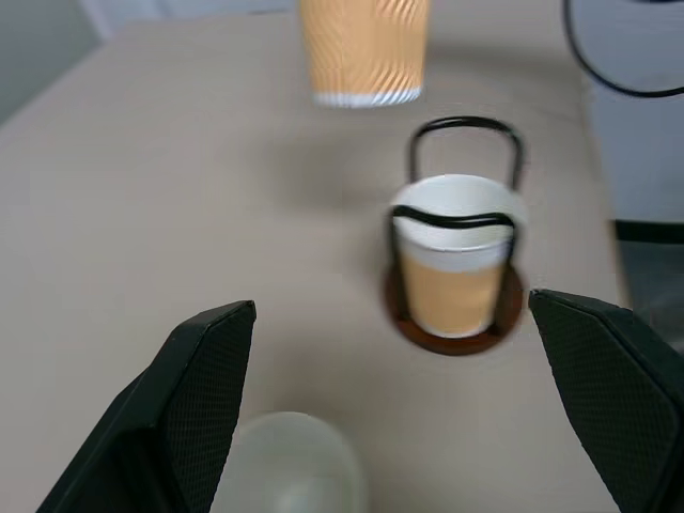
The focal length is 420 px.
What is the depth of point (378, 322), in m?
0.305
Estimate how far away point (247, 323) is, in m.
0.098
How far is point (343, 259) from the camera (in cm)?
34.2
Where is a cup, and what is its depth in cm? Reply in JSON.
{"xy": [433, 239], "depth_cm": 22.4}
